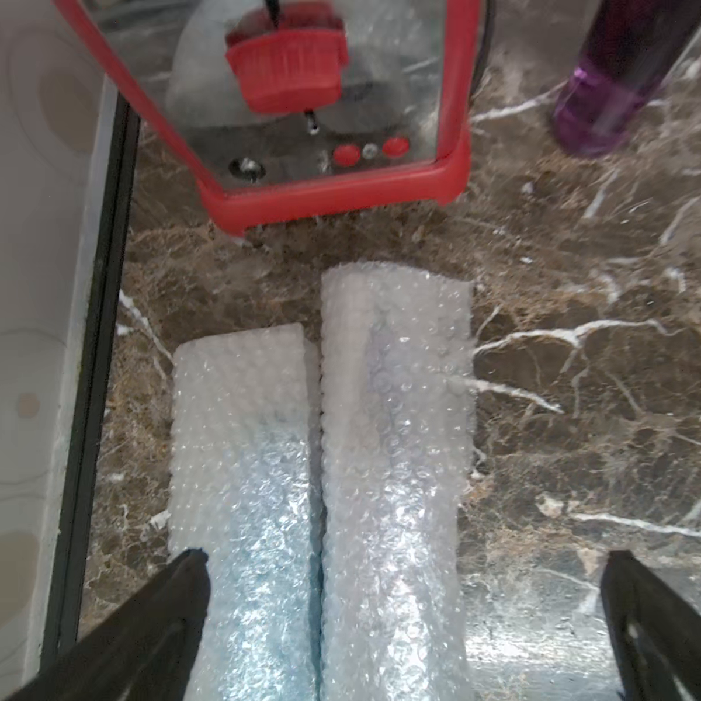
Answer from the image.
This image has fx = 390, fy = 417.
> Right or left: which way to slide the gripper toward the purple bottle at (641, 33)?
right
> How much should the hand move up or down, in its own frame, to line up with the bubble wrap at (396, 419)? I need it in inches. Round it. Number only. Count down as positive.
1
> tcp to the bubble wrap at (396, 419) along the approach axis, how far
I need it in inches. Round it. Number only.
4
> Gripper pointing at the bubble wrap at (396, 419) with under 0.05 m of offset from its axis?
yes
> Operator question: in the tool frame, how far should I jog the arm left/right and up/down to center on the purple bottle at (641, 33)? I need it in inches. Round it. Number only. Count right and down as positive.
(5, -5)
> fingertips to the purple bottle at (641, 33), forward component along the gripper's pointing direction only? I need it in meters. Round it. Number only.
0.17
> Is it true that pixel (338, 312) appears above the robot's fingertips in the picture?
yes
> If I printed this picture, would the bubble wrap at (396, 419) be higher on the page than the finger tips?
yes
